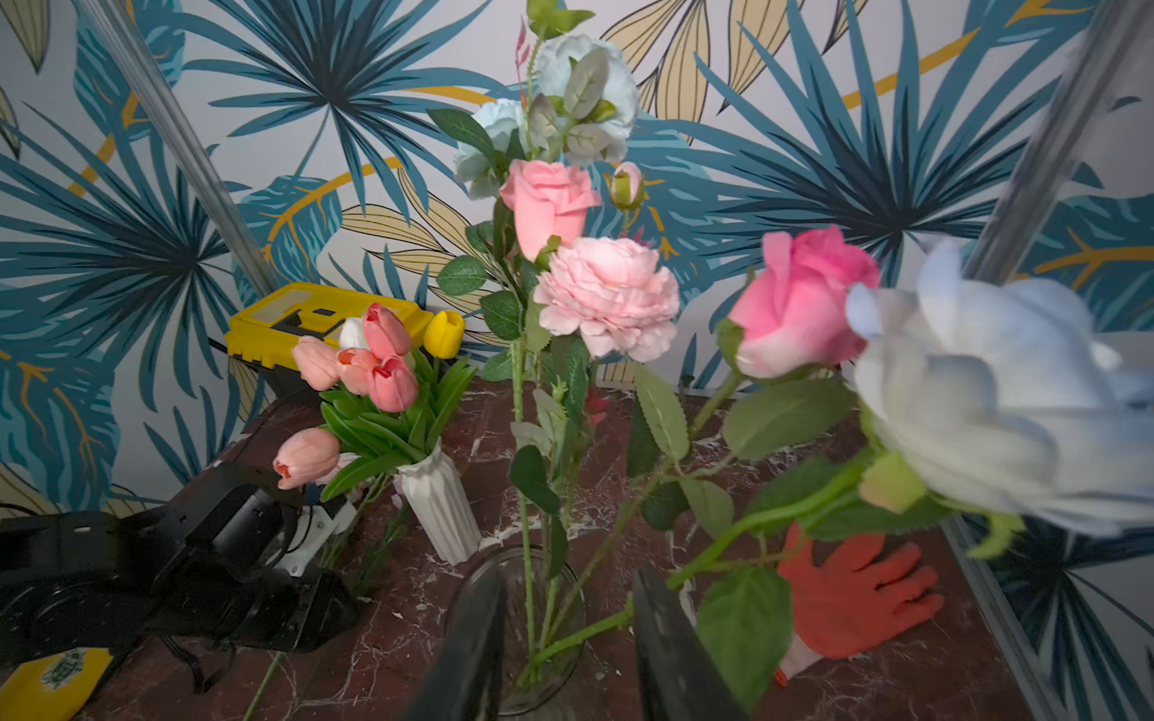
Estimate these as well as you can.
With x counting up from the image's left edge, would assigning the red glove's x to the pink bloom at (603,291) by mistake give an x that is too large or too small?
too large

If the pink bloom is tapped gently on its left side as the camera sees it, so it shifts a bit, are the red glove and the pink bloom further apart or closer together afterwards?
closer together

If a photographer sorted just the red glove and the pink bloom into near and far layers, would the red glove go in the foreground or the background?
the background

Towing the red glove and the pink bloom away from the lens together, is the red glove the trailing one?
no

Once the picture is rotated 180 degrees, which would have the larger top-origin y pixel value, the red glove or the pink bloom?
the pink bloom

